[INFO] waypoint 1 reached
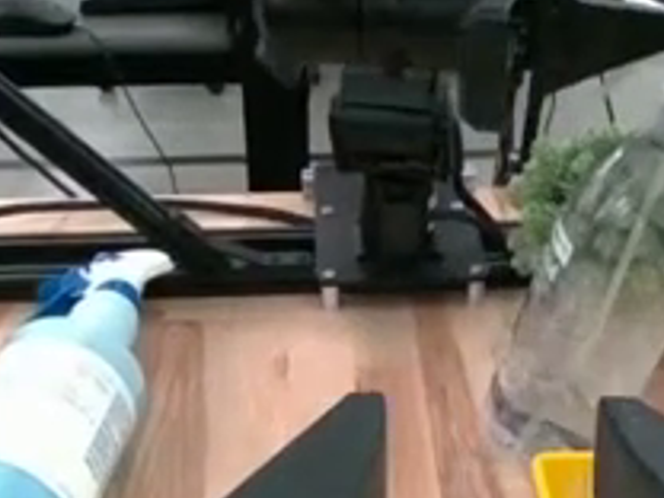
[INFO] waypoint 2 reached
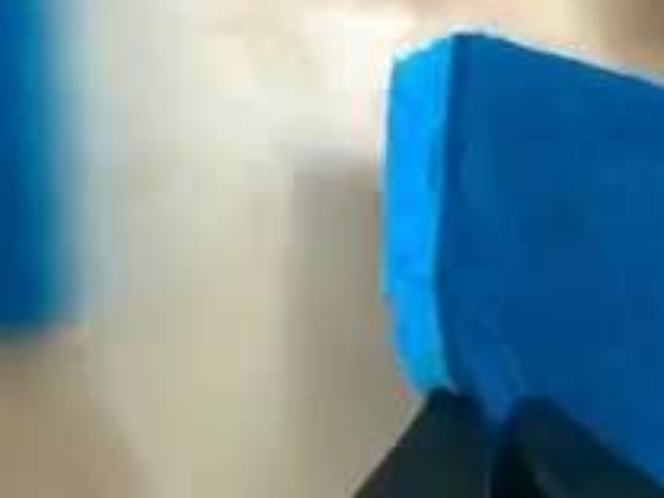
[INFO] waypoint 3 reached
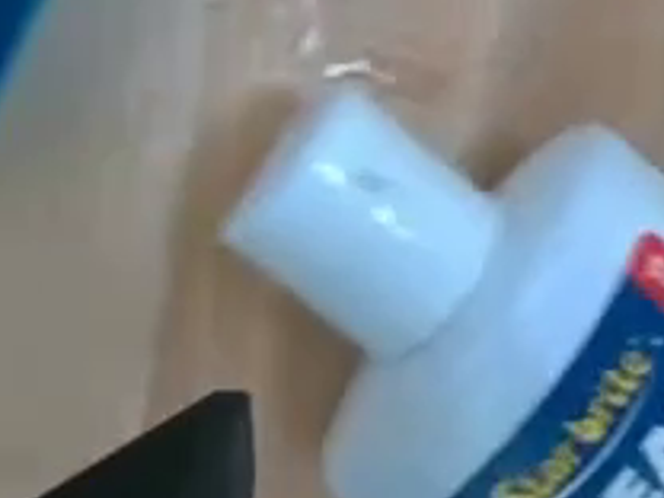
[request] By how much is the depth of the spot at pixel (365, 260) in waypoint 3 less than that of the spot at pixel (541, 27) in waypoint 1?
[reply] 338mm
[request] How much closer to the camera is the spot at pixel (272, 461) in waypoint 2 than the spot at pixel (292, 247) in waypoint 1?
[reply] 672mm
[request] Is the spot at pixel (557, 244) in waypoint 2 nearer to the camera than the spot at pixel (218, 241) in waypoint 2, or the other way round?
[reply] the spot at pixel (557, 244) in waypoint 2
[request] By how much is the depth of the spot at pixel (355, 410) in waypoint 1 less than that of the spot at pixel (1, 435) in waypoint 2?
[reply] 34mm
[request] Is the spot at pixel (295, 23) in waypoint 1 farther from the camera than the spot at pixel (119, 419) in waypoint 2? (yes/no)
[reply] yes
